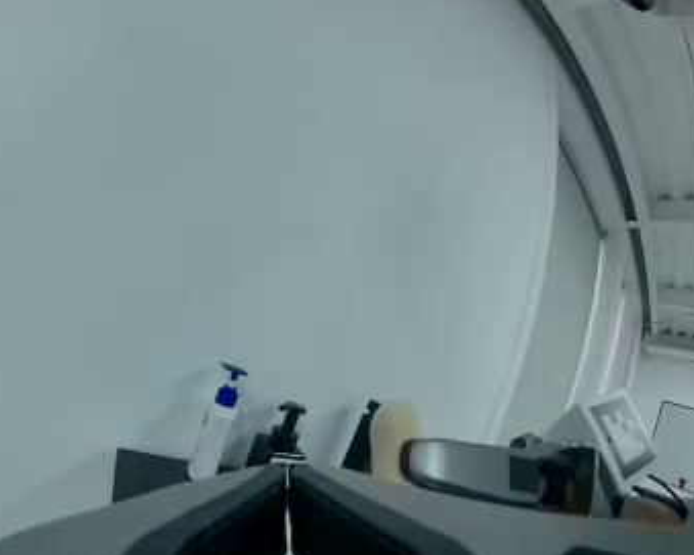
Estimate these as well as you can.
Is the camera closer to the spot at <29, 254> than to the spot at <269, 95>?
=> Yes
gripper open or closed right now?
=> closed
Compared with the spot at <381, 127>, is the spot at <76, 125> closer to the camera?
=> Yes
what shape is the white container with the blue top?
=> tall and roughly cylindrical
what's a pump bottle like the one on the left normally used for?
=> dispensing liquid, such as soap
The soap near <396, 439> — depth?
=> 160 millimetres
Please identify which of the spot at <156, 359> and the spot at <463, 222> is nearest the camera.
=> The spot at <156, 359>
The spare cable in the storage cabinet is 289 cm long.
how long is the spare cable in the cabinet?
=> The spare cable is 289 cm long.
